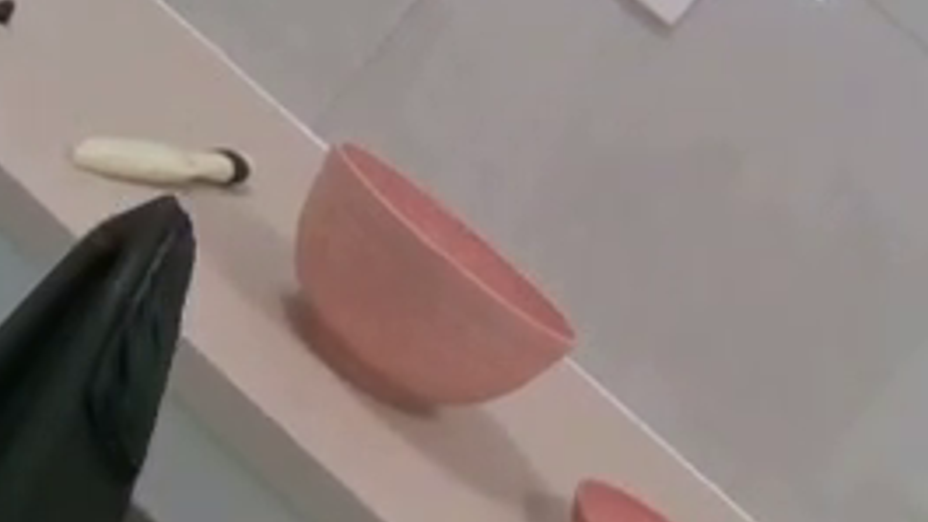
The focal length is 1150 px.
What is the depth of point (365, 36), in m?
0.963
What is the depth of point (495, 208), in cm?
94.3
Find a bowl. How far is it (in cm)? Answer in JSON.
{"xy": [425, 299], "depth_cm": 45.4}
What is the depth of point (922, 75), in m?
0.870
